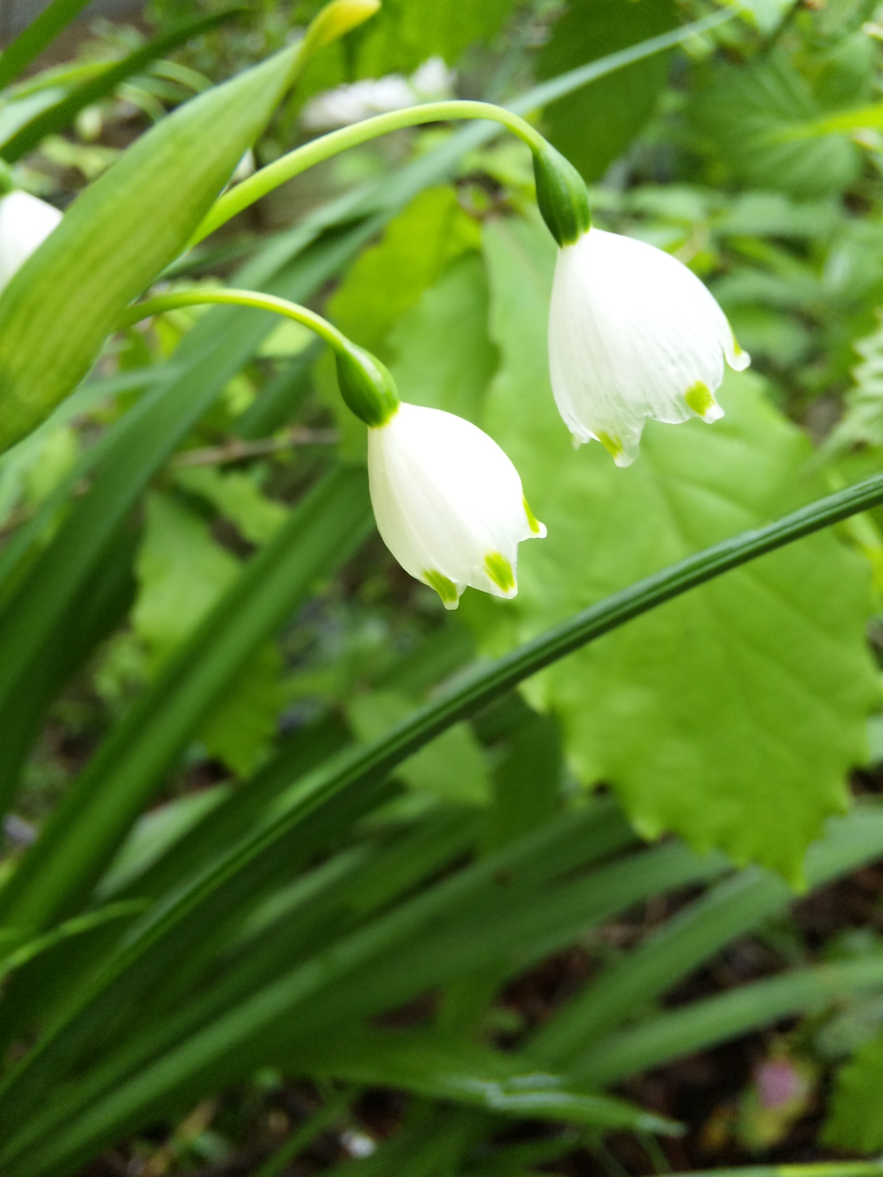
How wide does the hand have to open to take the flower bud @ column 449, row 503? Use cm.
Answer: 1.2
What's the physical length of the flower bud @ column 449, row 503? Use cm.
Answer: 1.7
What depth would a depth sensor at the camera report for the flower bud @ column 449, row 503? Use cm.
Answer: 9.1
